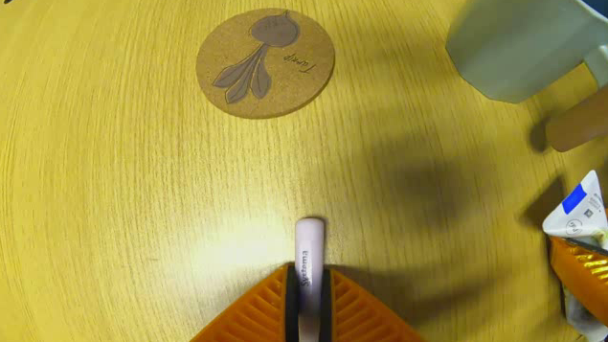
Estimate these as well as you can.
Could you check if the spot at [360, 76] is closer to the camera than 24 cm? yes
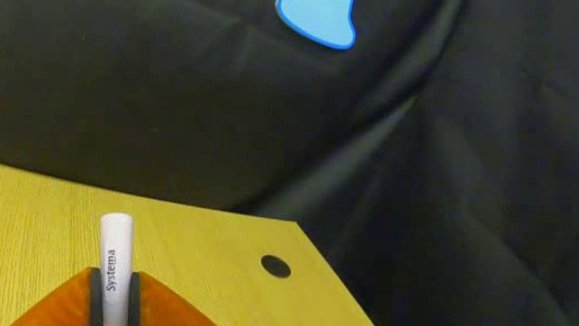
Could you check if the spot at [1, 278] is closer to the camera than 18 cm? no
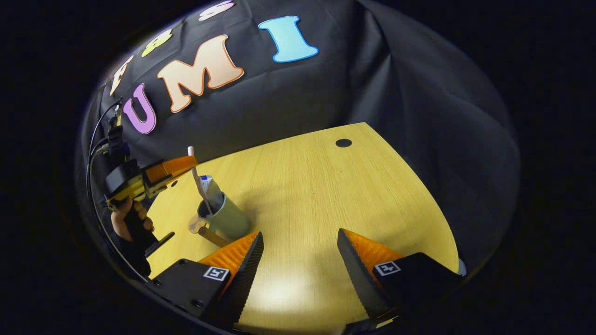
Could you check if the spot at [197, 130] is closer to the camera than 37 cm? no
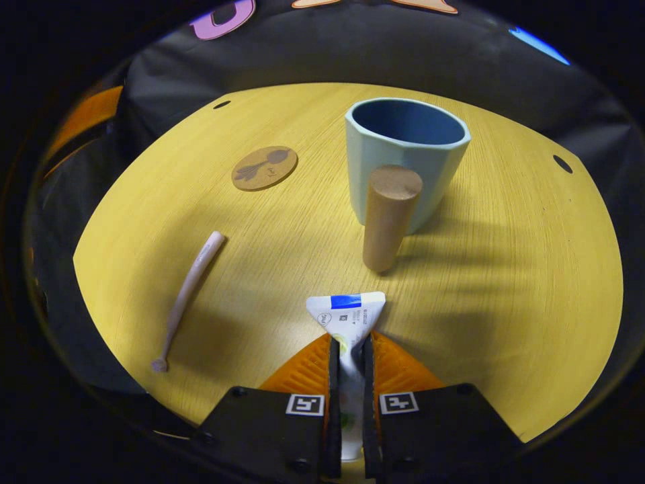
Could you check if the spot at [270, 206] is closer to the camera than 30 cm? yes
